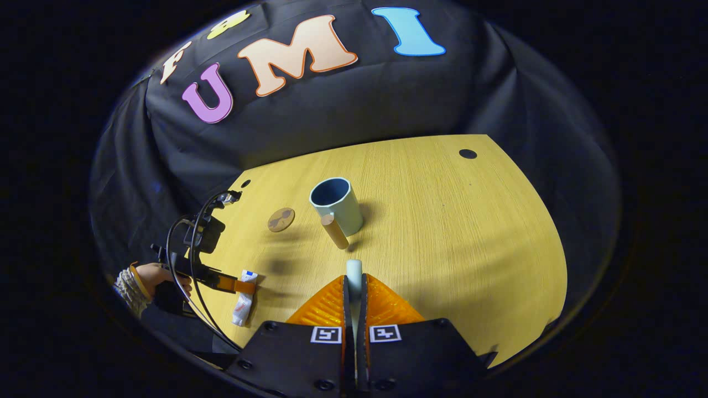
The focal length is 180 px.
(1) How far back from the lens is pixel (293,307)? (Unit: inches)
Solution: Around 9.9 inches.
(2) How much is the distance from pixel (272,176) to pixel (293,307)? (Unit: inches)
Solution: Around 21.8 inches.
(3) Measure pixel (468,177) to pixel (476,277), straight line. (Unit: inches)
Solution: Around 10.5 inches.
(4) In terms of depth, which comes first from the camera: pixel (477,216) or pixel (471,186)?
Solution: Pixel (477,216).
